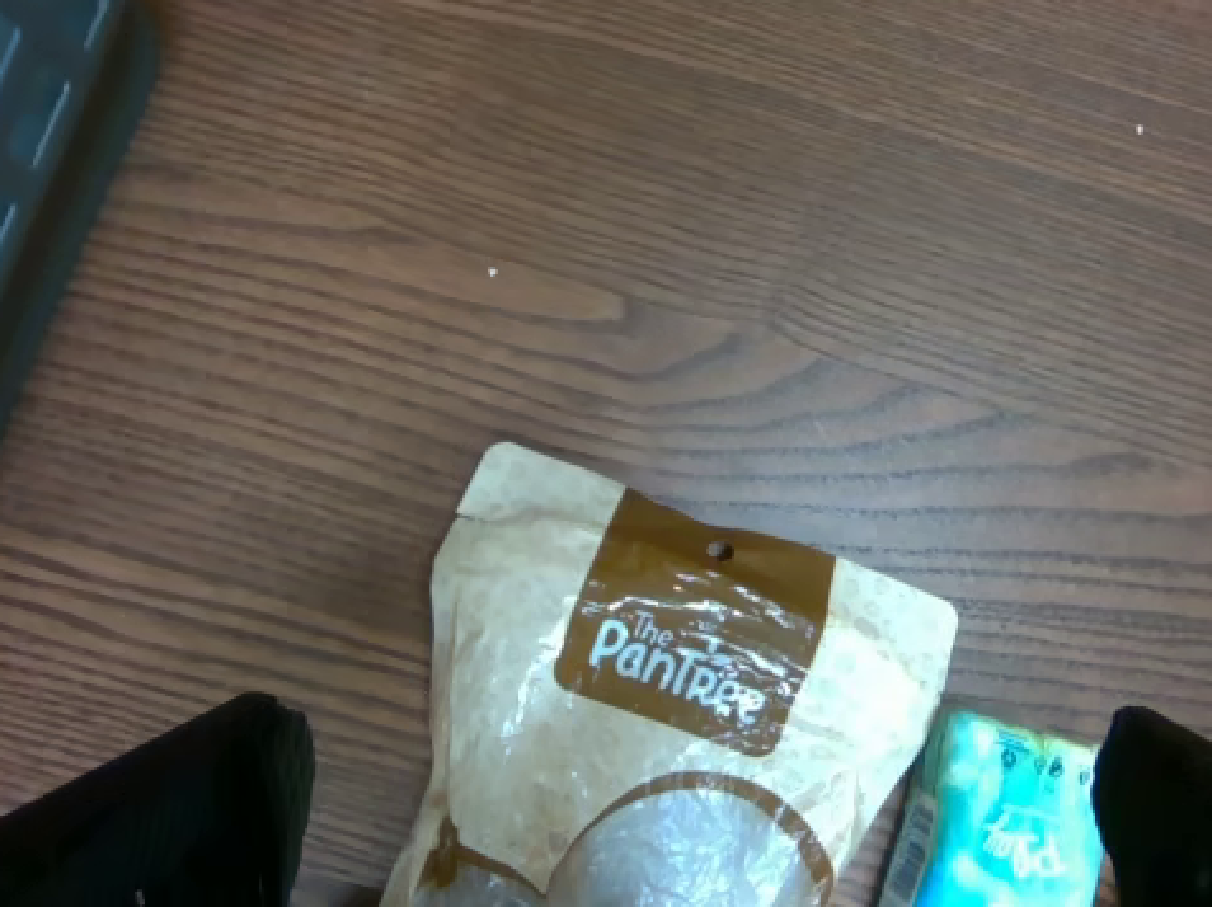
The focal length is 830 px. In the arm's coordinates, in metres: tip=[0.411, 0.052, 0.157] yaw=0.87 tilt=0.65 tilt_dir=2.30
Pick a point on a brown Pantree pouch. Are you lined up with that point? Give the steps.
Brown Pantree pouch: pixel (689, 669)
Going straight down, the gripper lands at: (641, 663)
Offset right in the image ≈ 0.013 m
Offset up in the image ≈ -0.002 m
Image right, in the arm's axes = (cos(yaw), sin(yaw)) = (cos(0.87), sin(0.87)) = (0.645, 0.764)
Image up, in the arm's axes = (-sin(yaw), cos(yaw)) = (-0.764, 0.645)
Move = offset right × image right + offset up × image up = 0.013 × (0.645, 0.764) + (-0.002) × (-0.764, 0.645) = (0.010, 0.009) m
New position = tip + move = (0.411, 0.052) + (0.010, 0.009) = (0.421, 0.061) m
Distance to move = √(0.010² + 0.009²) = 0.013 m
Lined up (within 0.02 m)? 0.013 < 0.02, so yes
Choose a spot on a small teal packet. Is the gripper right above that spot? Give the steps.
Small teal packet: pixel (1002, 847)
Going straight down, the gripper lands at: (641, 663)
Offset right in the image ≈ 0.101 m
Offset up in the image ≈ -0.050 m
Image right, in the arm's axes = (cos(yaw), sin(yaw)) = (cos(0.87), sin(0.87)) = (0.645, 0.764)
Image up, in the arm's axes = (-sin(yaw), cos(yaw)) = (-0.764, 0.645)
Move = offset right × image right + offset up × image up = 0.101 × (0.645, 0.764) + (-0.050) × (-0.764, 0.645) = (0.103, 0.045) m
New position = tip + move = (0.411, 0.052) + (0.103, 0.045) = (0.514, 0.097) m
Distance to move = √(0.103² + 0.045²) = 0.112 m
Lined up (within 0.02 m)? 0.112 ≥ 0.02, so no
